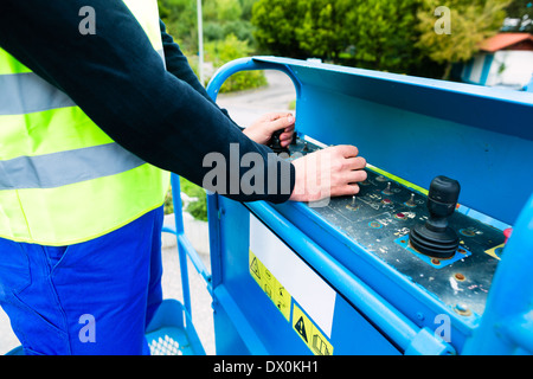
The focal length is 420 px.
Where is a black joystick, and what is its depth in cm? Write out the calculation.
Pixel: (438, 220)
Edge pixels: (431, 256), (445, 177)
Size in pixels = sqrt((445 - 431)^2 + (256 - 177)^2) = 80 px
Actual size ≈ 13.4 cm
Depth = focal length * actual size / size in pixels = 420 * 13.4 / 80 = 70.3 cm
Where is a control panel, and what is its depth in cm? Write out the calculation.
Pixel: (417, 233)
Edge pixels: (277, 151), (490, 281)
Size in pixels = sqrt((490 - 277)^2 + (281 - 151)^2) = 250 px
Actual size ≈ 43.6 cm
Depth = focal length * actual size / size in pixels = 420 * 43.6 / 250 = 73.2 cm
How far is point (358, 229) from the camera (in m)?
0.787
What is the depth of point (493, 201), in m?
0.805
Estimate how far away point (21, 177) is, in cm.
73.8
